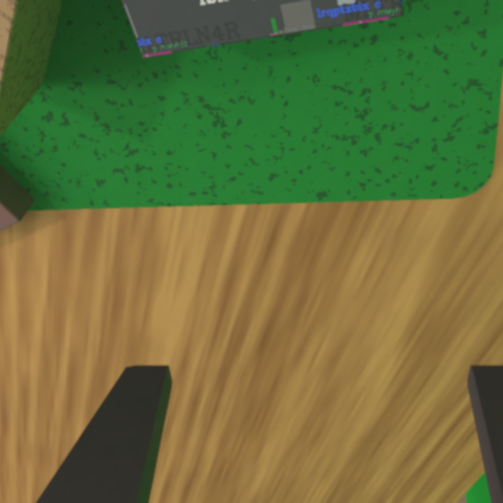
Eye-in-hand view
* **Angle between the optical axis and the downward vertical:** 42 deg
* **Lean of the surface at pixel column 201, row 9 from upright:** 90 deg
